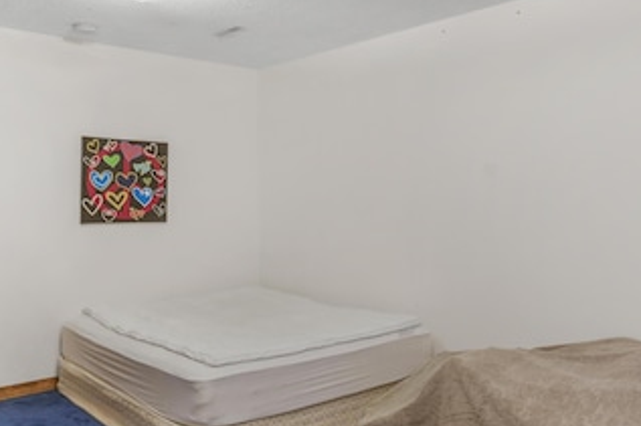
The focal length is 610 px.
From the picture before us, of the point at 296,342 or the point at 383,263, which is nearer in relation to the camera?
the point at 296,342

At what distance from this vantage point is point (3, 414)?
3670 mm

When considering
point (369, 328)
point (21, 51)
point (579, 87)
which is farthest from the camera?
point (21, 51)

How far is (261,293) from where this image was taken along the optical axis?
176 inches

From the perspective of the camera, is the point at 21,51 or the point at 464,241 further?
the point at 21,51

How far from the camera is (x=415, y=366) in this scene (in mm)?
3377

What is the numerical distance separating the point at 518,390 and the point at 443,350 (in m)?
1.19

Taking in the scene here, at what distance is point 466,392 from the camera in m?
2.42

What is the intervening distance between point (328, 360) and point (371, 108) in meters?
1.71

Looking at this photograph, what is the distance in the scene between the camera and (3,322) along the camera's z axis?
3969mm

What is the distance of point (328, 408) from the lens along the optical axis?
10.0 ft

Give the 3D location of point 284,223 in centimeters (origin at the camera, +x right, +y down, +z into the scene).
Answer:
(-25, 7, 470)

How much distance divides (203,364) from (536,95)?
6.71 ft

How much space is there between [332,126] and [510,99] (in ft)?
4.82

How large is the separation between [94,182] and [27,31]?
3.28ft

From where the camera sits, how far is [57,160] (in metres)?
4.12

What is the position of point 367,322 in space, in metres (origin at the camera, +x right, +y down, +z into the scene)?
(0.28, 0.61, 3.44)

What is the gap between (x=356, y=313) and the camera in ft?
12.1

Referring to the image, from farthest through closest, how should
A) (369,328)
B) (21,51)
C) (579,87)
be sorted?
(21,51) → (369,328) → (579,87)

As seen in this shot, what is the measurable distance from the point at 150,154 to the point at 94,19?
1027mm

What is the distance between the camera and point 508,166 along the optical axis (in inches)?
122

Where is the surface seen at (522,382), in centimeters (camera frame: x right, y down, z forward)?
(79, 66, 230)

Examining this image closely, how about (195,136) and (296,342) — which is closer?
(296,342)
